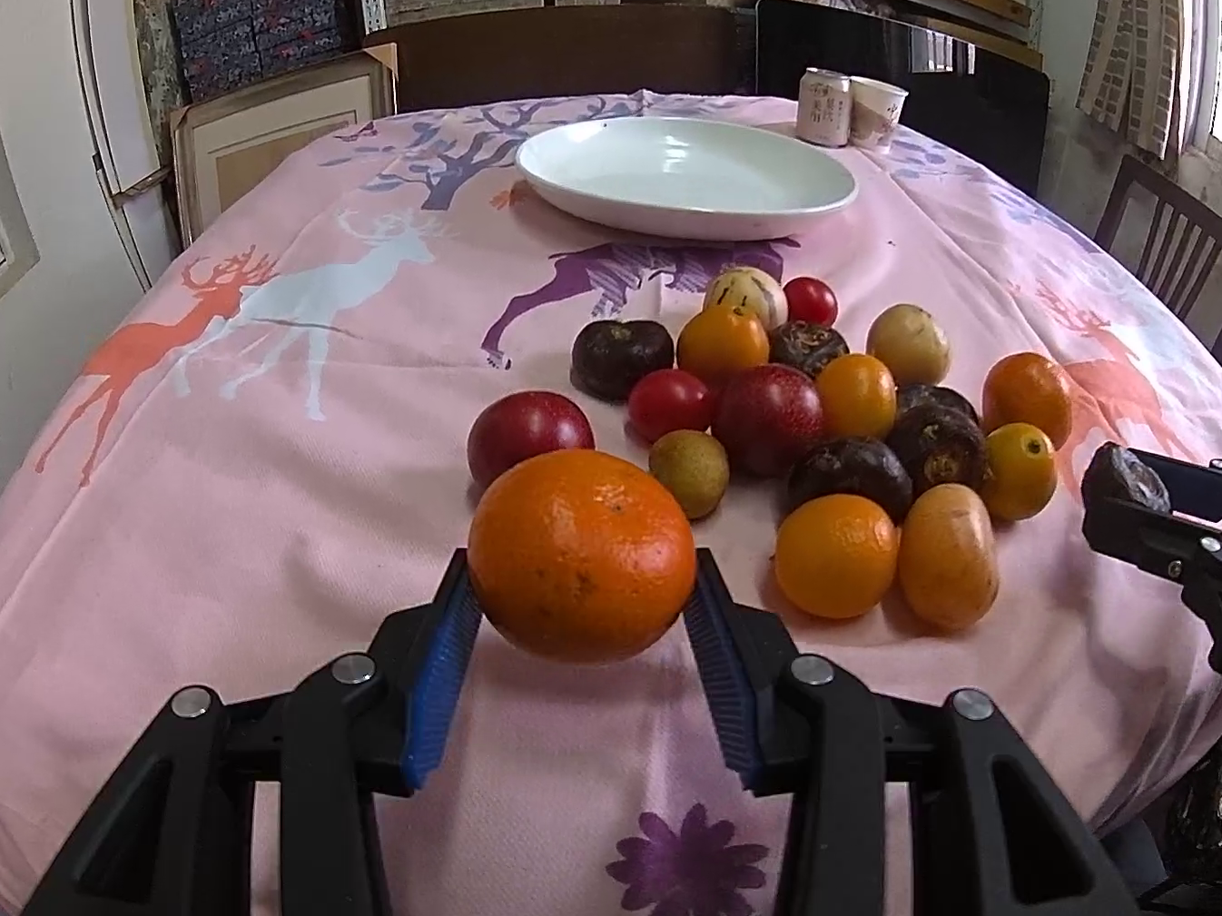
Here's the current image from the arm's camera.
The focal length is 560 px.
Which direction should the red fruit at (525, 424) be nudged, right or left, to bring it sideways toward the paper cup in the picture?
right
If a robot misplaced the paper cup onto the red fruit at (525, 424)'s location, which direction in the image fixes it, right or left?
right
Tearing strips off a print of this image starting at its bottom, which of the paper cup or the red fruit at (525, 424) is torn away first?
the red fruit
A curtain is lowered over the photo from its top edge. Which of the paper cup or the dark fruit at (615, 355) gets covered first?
the paper cup
